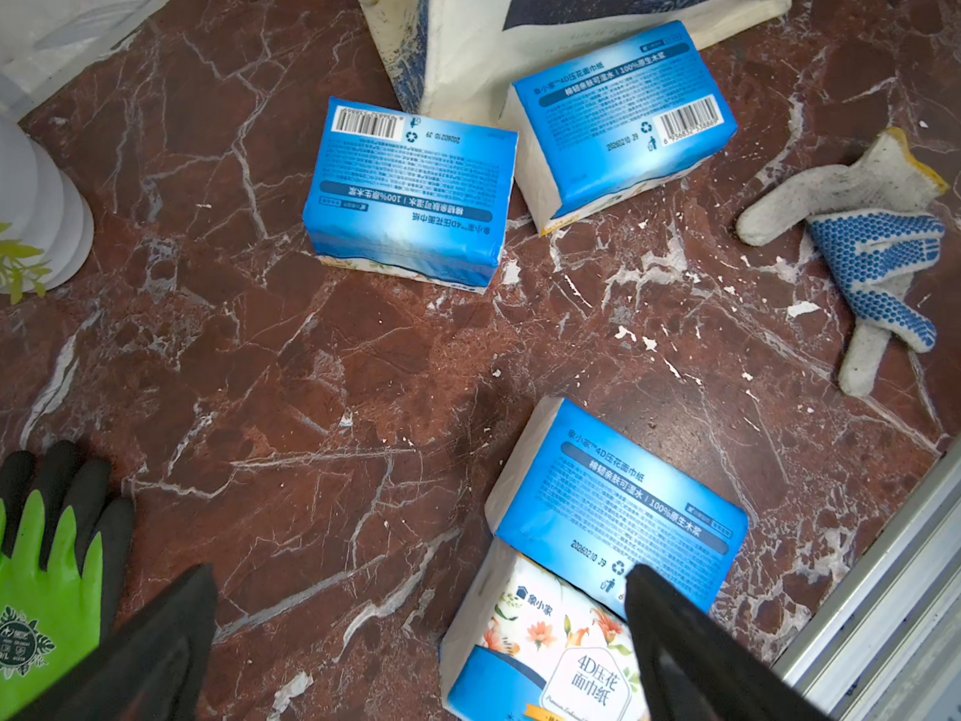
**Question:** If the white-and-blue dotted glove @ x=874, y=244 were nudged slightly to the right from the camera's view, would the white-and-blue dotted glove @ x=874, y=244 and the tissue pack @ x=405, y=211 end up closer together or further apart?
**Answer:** further apart

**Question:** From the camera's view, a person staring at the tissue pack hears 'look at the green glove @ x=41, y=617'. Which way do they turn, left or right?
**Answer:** left

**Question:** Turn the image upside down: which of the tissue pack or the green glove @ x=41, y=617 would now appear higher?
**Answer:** the green glove

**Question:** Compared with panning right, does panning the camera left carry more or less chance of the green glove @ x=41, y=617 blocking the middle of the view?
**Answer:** more

